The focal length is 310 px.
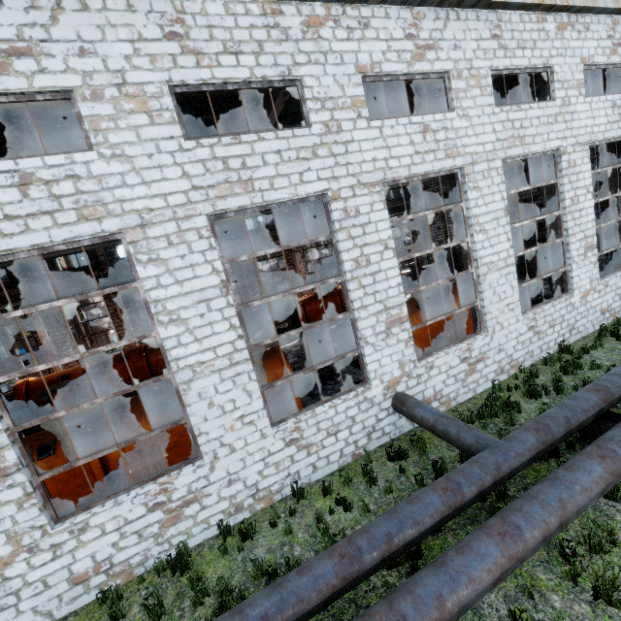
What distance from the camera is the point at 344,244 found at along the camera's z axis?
7785 millimetres

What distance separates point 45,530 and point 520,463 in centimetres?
899

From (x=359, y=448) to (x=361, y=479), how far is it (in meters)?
0.89

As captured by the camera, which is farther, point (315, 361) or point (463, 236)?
point (315, 361)

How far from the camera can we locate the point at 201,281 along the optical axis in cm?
659

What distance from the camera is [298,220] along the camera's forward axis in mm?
26297

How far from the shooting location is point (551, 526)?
4.42 metres

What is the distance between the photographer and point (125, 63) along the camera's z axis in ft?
19.0

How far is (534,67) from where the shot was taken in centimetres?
979

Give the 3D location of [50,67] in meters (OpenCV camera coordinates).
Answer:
(-4.51, -4.23, 5.40)

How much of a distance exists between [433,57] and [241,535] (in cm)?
1266

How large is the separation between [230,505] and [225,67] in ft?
31.5

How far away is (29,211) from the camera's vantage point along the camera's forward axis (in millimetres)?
5445

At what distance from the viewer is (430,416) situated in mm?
7414

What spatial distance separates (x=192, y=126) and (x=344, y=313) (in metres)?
9.86

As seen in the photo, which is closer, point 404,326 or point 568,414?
point 568,414

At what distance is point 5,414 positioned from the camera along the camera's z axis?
18.6ft

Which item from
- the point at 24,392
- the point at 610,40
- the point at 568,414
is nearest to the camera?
the point at 568,414

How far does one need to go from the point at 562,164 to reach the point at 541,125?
158cm

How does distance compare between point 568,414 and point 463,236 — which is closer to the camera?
point 568,414

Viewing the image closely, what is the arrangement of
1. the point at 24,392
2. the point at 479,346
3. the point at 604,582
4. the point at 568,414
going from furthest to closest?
the point at 24,392 > the point at 479,346 > the point at 568,414 > the point at 604,582

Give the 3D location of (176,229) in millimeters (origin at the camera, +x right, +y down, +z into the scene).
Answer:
(-2742, -1653, 6336)

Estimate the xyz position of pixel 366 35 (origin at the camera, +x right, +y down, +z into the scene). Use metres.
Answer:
(1.36, -6.69, 7.55)
